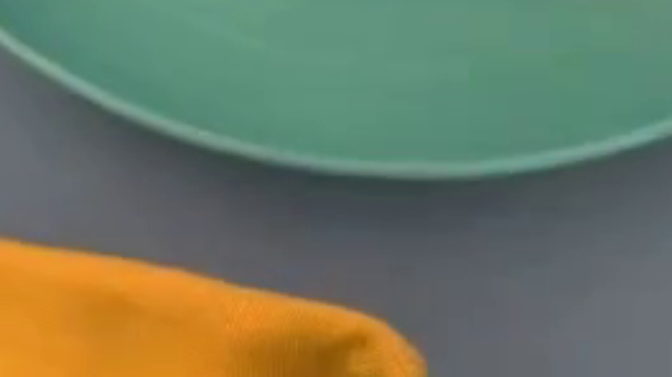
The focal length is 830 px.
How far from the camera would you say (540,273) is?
175 mm

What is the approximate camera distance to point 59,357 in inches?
6.00

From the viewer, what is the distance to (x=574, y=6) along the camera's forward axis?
18.5cm

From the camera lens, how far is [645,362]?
0.17 meters

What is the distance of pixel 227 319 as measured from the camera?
0.460 ft

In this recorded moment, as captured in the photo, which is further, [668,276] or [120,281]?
[668,276]

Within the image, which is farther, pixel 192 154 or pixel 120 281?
pixel 192 154

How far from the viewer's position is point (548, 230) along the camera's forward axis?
0.18m

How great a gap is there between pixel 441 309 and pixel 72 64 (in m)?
0.09

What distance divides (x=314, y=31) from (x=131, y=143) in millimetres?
47

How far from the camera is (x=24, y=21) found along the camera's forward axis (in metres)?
0.16

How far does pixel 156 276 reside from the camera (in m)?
0.15

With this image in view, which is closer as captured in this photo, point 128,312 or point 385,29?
point 128,312

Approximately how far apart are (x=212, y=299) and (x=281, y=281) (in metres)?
0.04

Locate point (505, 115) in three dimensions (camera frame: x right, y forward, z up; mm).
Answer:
(33, 164, 14)

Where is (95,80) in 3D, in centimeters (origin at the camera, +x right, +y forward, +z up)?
(-4.3, 14.9, 1.9)

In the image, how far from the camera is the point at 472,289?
17.5 centimetres

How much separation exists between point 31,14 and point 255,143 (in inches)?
2.15

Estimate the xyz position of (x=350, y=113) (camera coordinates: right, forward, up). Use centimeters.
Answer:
(0.3, 16.6, 1.4)

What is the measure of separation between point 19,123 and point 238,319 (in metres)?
0.08
